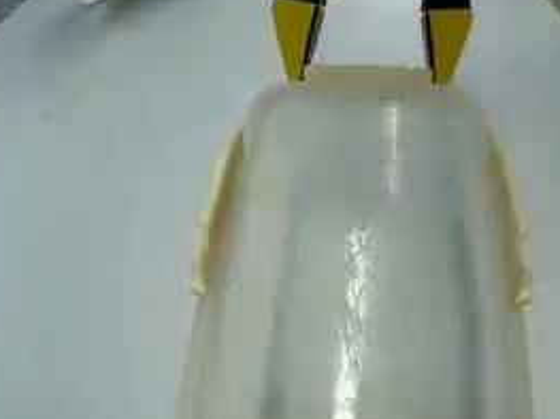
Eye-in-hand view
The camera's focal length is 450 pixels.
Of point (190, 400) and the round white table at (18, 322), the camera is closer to point (190, 400).
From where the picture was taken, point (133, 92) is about 46.8 cm away.
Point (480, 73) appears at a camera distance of 36.9 cm.
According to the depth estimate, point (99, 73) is 53.2 cm from the camera.
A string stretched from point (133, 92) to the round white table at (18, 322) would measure 26.9 cm.
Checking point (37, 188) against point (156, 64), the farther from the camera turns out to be point (156, 64).
